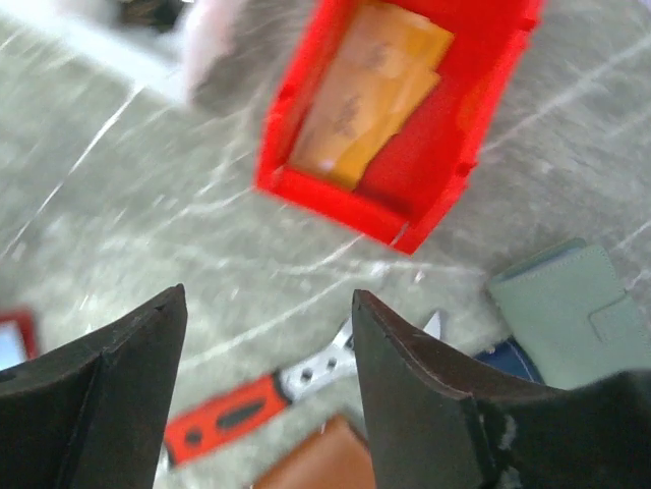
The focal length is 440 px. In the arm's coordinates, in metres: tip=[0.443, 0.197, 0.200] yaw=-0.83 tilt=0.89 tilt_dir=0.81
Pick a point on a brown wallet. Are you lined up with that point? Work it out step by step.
Brown wallet: pixel (328, 464)
Where the gripper would land, going straight down: (298, 270)
Error right in the picture ≈ 0.023 m
Error up in the picture ≈ -0.139 m
Picture right, in the arm's axes = (cos(yaw), sin(yaw)) = (cos(-0.83), sin(-0.83)) = (0.675, -0.738)
Picture up, in the arm's axes = (-sin(yaw), cos(yaw)) = (0.738, 0.675)
Move = error right · picture right + error up · picture up = 0.023 · (0.675, -0.738) + (-0.139) · (0.738, 0.675) = (-0.087, -0.111) m
New position = tip + move = (0.443, 0.197) + (-0.087, -0.111) = (0.356, 0.086) m
Length of the move = √((-0.087)² + (-0.111)²) = 0.141 m
Lined up (within 0.02 m)? 0.141 ≥ 0.02, so no
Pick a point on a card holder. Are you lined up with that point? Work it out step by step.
Card holder: pixel (571, 313)
Where the gripper would land, going straight down: (298, 270)
Error right in the picture ≈ 0.187 m
Error up in the picture ≈ -0.026 m
Picture right, in the arm's axes = (cos(yaw), sin(yaw)) = (cos(-0.83), sin(-0.83)) = (0.675, -0.738)
Picture up, in the arm's axes = (-sin(yaw), cos(yaw)) = (0.738, 0.675)
Move = error right · picture right + error up · picture up = 0.187 · (0.675, -0.738) + (-0.026) · (0.738, 0.675) = (0.107, -0.156) m
New position = tip + move = (0.443, 0.197) + (0.107, -0.156) = (0.550, 0.041) m
Length of the move = √(0.107² + (-0.156)²) = 0.189 m
Lined up (within 0.02 m)? 0.189 ≥ 0.02, so no
